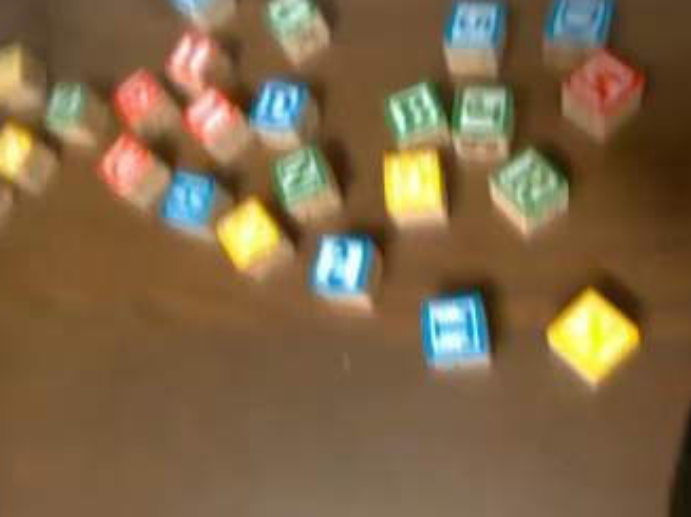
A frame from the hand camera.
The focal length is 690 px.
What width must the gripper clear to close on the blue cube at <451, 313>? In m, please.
0.031 meters
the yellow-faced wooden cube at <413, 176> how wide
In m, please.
0.032 meters
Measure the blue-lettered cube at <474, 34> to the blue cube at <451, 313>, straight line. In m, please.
0.161 meters
